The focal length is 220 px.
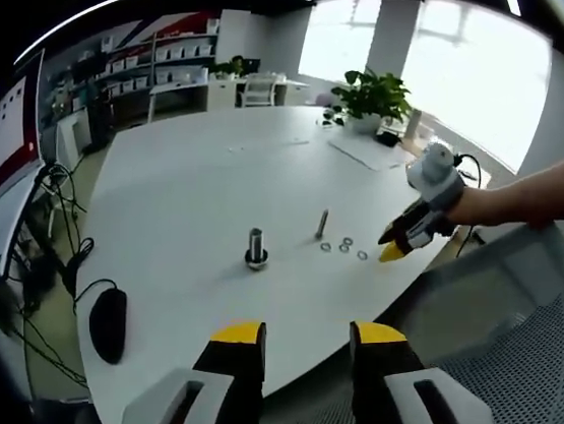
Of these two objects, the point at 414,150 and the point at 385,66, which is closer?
the point at 414,150

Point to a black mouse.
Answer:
[108, 324]

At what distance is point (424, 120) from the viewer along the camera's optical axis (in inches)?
78.32

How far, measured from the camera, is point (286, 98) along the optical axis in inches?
123.95

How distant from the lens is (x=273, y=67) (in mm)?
4571

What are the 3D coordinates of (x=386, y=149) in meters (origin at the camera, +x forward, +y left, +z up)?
(0.875, -0.472, 0.294)

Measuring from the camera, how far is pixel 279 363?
0.703 feet

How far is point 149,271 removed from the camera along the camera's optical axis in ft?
0.96

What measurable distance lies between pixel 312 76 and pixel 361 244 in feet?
14.23

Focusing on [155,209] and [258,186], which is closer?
[155,209]

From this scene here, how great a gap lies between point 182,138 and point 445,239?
2.986 feet

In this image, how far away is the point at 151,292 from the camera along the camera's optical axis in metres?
0.27

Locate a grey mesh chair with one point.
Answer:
(495, 337)

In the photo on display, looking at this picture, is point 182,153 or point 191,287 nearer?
point 191,287

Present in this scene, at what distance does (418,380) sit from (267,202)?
0.43m

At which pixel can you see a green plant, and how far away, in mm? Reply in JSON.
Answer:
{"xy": [375, 95], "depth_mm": 865}

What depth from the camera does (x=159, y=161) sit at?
1.885 ft

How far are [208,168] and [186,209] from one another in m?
0.18

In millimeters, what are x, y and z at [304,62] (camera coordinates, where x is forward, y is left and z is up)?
(3734, -376, 3178)

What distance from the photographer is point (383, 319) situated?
0.28 meters
